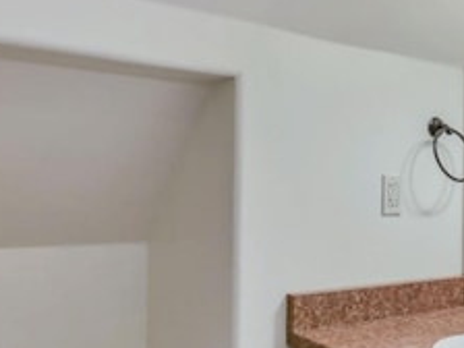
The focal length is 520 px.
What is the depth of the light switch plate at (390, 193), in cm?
149.0
